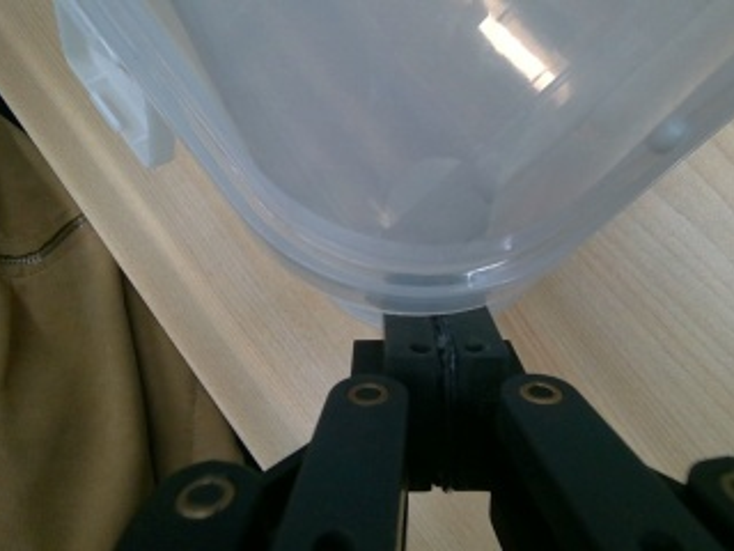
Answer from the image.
Question: Are the camera and the white latch at (115, 97) separated by more than 30 cm? Return JSON.
Answer: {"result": false}

Question: Depth of the spot at (51, 53) from the viewer? Report lengths in cm. Return JSON.
Answer: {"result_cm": 28.0}

Question: From where the camera sits, does the spot at (673, 235) lie nearer than the spot at (590, 430)? Return JSON.
Answer: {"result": false}

Question: Going by depth from the camera, is the spot at (732, 506) the nearer one relative to the spot at (251, 276)? Return JSON.
Answer: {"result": true}

Question: How far is the spot at (76, 501) from me, looking through this camera? Report lengths in cm. Return JSON.
Answer: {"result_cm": 23.2}

